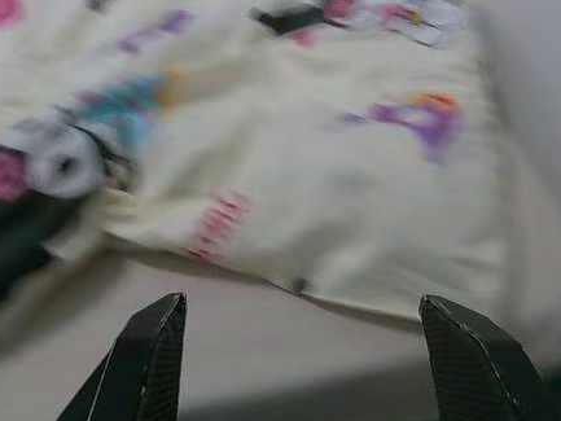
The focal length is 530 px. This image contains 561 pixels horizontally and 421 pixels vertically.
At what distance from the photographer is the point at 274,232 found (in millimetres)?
470

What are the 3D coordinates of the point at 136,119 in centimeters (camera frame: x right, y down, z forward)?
(-14.3, -9.0, 53.6)

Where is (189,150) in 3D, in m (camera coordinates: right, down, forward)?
(-0.089, -0.058, 0.528)

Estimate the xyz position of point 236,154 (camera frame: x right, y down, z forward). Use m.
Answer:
(-0.043, -0.053, 0.526)

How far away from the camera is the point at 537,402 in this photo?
0.075m

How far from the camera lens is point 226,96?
0.592 meters

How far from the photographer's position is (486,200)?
1.535 ft

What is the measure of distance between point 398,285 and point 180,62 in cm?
35.3

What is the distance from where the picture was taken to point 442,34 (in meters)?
0.602

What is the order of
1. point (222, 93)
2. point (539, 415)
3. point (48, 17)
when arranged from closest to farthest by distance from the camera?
point (539, 415) < point (222, 93) < point (48, 17)

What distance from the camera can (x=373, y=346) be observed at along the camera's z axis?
45.5cm

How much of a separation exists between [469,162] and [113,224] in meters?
0.327

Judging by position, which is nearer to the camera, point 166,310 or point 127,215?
point 166,310

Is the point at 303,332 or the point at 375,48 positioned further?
the point at 375,48

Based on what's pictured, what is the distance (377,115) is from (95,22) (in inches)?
16.00

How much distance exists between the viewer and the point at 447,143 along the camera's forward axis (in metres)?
0.482

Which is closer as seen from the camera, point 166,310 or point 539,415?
point 539,415

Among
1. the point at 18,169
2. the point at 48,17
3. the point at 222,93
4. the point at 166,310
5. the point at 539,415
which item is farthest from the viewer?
the point at 48,17

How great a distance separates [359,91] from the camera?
1.863ft

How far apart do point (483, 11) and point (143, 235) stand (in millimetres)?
511

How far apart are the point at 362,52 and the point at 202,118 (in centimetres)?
19.4

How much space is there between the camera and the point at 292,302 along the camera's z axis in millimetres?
483

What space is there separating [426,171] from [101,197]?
294mm
